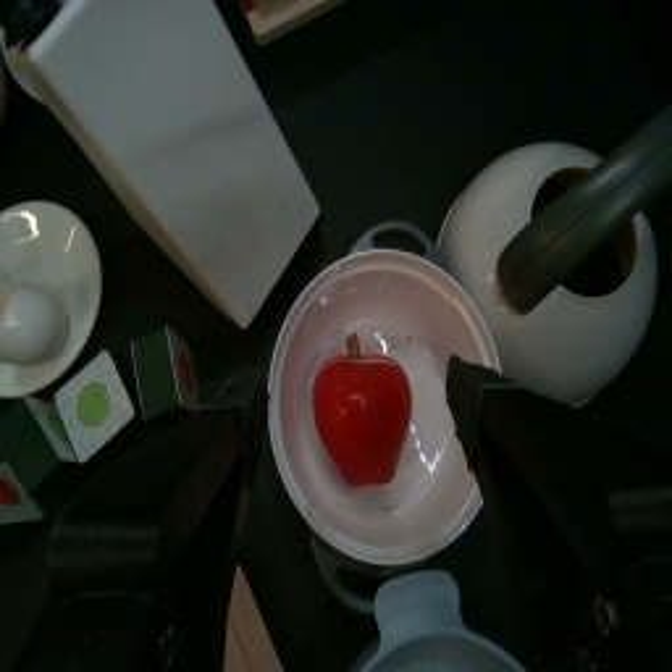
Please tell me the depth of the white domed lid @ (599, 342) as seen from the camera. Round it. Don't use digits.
Twenty-nine centimetres
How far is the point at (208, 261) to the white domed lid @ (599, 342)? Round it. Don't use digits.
Twenty-eight centimetres
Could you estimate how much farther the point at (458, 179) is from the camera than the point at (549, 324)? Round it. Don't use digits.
Eight centimetres
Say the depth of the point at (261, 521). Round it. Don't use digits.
Thirty-one centimetres
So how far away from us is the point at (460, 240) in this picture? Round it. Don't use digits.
Thirty-one centimetres
